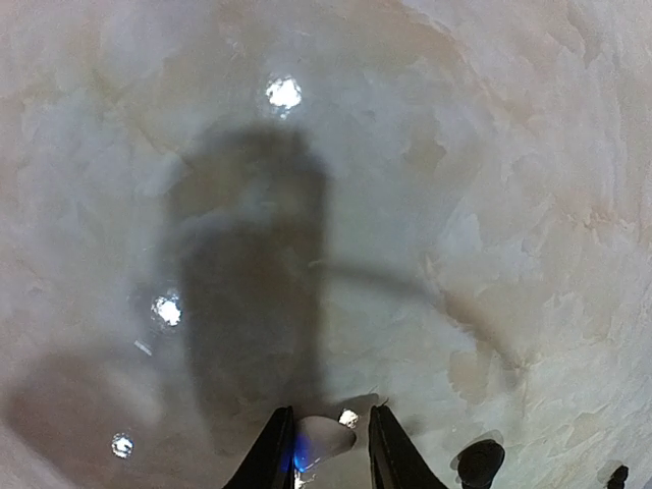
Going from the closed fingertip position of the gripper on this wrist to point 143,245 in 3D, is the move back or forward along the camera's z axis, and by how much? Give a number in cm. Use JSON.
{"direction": "back", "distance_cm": 1.8}

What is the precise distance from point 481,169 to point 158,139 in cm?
8.1

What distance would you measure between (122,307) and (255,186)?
0.153 feet

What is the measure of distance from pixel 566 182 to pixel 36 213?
0.154 m

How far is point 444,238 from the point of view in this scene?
3.48 inches

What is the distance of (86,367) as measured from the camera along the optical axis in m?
0.080

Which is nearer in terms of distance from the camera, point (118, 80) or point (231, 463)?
point (118, 80)

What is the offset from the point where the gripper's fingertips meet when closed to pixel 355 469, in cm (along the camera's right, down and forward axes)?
(0.8, 2.7, 1.1)

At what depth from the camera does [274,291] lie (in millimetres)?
84

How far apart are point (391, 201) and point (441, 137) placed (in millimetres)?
21

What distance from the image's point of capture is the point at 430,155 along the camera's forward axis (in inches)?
3.24

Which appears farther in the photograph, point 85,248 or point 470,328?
point 470,328

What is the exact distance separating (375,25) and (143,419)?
0.127m

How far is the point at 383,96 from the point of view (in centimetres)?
7.7

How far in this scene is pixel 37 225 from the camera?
0.069 metres

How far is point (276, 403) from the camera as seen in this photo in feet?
0.301

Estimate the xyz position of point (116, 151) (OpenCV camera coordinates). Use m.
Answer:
(-0.049, -0.021, 0.069)

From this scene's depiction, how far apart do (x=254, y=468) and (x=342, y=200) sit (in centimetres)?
6.4

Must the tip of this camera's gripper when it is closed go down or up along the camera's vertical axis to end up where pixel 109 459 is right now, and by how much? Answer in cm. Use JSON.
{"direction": "down", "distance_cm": 2.3}

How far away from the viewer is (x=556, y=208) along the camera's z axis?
0.093m

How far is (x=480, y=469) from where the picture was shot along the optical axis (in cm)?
10.7

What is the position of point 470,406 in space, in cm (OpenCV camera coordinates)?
(5.0, 5.8, 10.6)

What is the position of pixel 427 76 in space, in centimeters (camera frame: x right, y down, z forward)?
(2.5, -4.1, 7.7)

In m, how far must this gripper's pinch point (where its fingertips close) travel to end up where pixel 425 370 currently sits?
0.032
